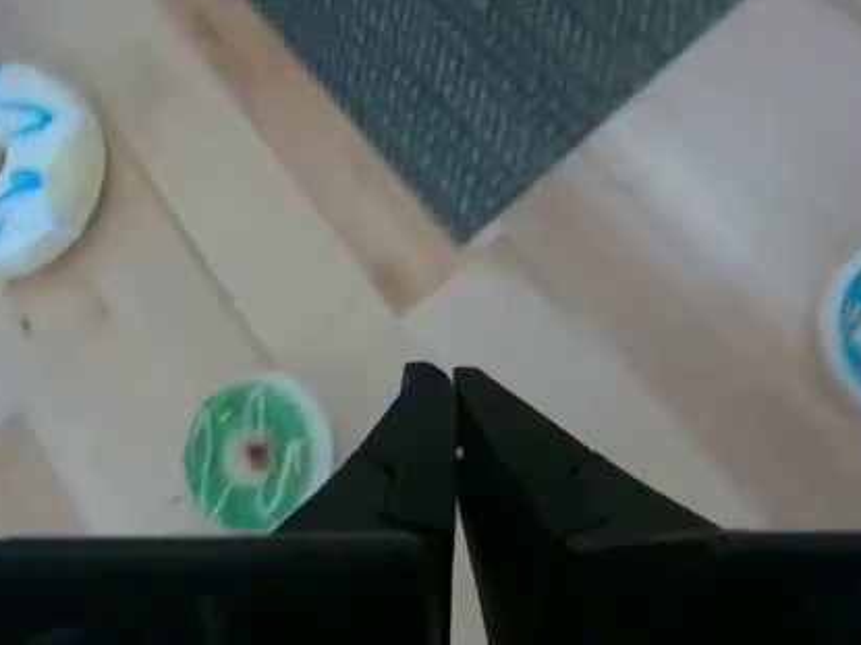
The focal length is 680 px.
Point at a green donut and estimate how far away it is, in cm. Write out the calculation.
Position in the image: (262, 438)
Opposite edges: (198, 507), (310, 396)
Size in the image = √((310 − 198)² + (507 − 396)²) = 158 px
Actual size ≈ 4.9 cm
Distance from the camera = focal length × actual size ÷ size in the image = 680 × 4.9 ÷ 158 = 21.1 cm
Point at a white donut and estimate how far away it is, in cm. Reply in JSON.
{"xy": [7, 154], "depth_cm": 24.5}
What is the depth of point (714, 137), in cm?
19.5
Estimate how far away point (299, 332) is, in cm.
22.6
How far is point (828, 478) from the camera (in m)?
0.17
